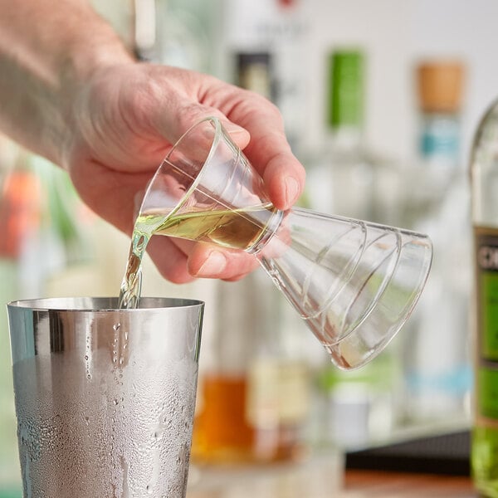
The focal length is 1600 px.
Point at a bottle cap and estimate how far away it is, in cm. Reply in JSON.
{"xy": [345, 88], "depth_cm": 111.5}
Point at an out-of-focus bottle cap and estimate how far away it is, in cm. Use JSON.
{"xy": [440, 85], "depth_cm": 116.6}
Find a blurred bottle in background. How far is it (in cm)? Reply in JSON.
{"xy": [251, 353], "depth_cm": 108.8}
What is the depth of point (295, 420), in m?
1.08
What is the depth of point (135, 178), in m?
0.83
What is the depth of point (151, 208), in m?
0.69
